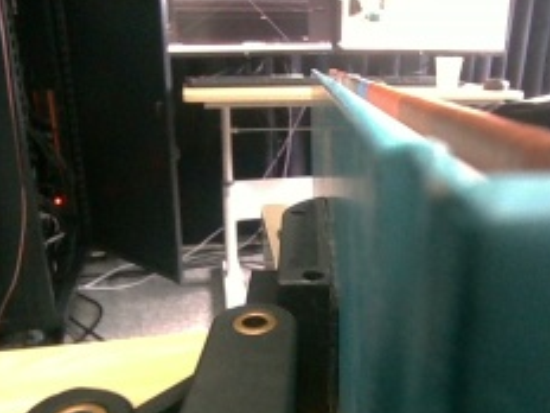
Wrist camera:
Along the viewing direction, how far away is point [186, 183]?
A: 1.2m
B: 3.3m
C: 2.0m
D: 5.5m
C
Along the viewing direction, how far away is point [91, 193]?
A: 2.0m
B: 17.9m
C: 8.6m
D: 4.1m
A
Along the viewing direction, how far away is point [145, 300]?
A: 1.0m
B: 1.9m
B
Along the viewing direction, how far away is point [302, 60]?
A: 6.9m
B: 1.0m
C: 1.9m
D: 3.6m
C
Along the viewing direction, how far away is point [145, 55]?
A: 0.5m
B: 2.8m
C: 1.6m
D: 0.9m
C
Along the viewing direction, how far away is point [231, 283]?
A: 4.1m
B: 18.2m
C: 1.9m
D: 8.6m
C
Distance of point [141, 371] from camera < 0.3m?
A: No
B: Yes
A
